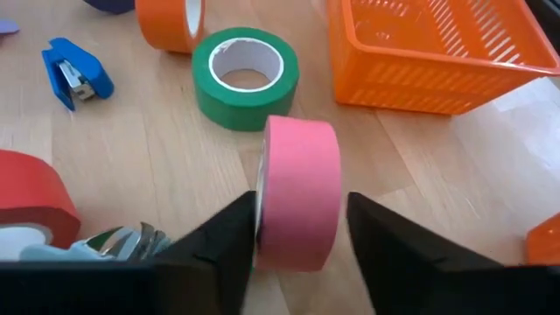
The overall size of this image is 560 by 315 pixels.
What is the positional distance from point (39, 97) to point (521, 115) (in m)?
0.317

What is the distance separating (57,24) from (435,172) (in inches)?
10.37

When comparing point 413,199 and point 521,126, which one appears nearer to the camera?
point 413,199

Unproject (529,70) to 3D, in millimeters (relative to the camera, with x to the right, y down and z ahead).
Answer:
(123, -42, 138)

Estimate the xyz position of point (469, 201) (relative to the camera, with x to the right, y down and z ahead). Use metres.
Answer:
(0.112, 0.026, 0.166)

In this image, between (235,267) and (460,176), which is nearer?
(235,267)

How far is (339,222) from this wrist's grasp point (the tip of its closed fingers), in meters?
0.049

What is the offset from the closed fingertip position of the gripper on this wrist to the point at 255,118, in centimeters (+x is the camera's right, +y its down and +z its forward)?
(-2.4, -4.0, 4.9)

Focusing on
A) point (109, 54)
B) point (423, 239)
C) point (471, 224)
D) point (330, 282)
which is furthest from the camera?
point (109, 54)

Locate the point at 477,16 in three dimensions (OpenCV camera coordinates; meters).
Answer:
(0.136, -0.096, 0.193)

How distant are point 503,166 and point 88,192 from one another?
242mm

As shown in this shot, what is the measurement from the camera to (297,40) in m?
0.211

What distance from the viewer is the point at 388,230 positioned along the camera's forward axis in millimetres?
73

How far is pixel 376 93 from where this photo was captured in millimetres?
167

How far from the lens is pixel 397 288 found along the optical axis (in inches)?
2.75

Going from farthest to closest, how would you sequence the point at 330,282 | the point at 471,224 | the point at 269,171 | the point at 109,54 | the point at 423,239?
the point at 109,54 → the point at 471,224 → the point at 330,282 → the point at 269,171 → the point at 423,239

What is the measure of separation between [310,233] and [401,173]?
10.1 cm

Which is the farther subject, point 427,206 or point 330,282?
point 427,206

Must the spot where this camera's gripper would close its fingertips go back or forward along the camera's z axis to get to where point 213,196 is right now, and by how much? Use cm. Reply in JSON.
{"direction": "forward", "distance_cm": 3.9}

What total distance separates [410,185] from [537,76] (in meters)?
0.081

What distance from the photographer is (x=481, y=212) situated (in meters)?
0.163

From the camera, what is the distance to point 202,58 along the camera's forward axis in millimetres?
159

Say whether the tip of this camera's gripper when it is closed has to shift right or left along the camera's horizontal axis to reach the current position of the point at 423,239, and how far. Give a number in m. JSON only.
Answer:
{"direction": "right", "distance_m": 0.024}

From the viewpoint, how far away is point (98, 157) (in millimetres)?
150

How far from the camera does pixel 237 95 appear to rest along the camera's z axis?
0.493ft

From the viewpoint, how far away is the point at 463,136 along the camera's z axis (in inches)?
7.42
